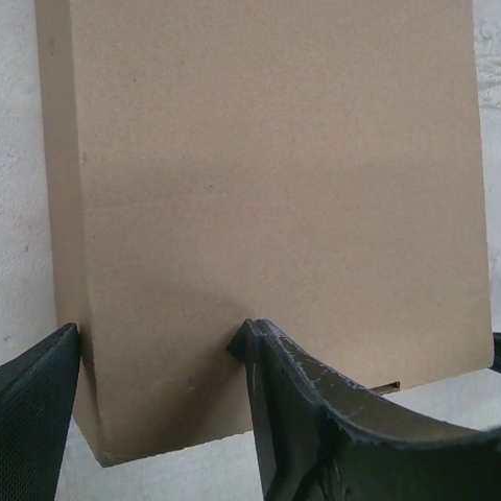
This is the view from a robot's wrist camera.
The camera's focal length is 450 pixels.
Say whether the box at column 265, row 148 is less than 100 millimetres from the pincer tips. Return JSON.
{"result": true}
